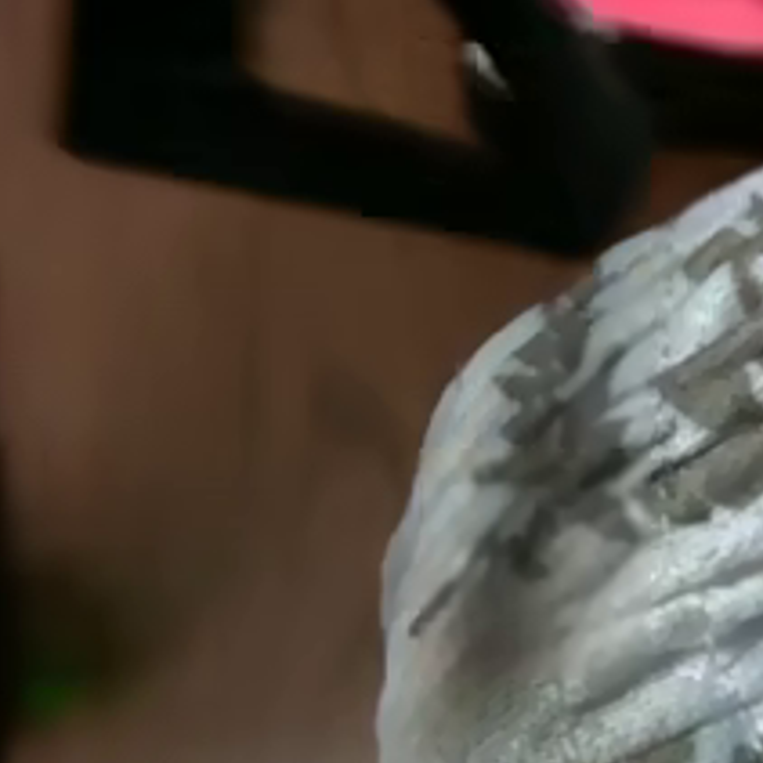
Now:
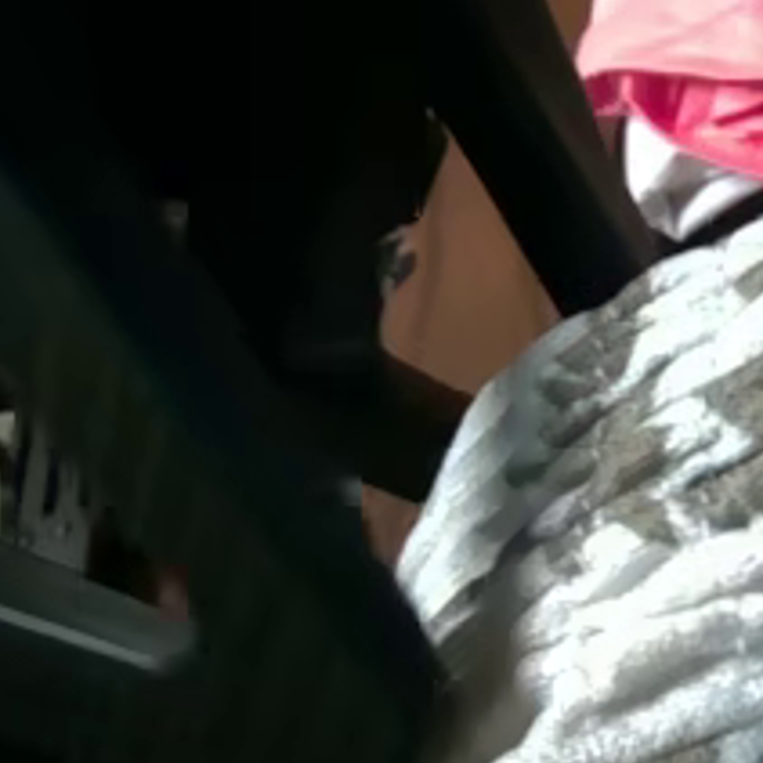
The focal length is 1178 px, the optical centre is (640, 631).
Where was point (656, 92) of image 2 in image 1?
out of view
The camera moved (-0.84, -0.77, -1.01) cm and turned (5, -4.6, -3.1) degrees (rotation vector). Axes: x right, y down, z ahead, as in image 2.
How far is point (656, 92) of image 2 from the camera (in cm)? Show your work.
Match in image 1: out of view, so can't triangulate
Estimated depth ≈ 41.0 cm
